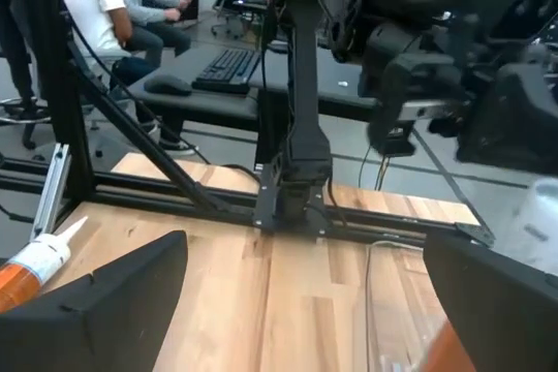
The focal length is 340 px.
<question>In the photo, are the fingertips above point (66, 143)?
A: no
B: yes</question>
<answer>A</answer>
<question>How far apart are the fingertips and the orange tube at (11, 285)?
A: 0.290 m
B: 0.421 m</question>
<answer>B</answer>
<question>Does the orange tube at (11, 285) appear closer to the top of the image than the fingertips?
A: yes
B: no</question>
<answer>B</answer>
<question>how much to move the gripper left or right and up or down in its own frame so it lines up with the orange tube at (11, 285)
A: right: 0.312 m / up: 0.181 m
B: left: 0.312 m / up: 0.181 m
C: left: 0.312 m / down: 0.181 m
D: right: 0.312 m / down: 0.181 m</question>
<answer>C</answer>
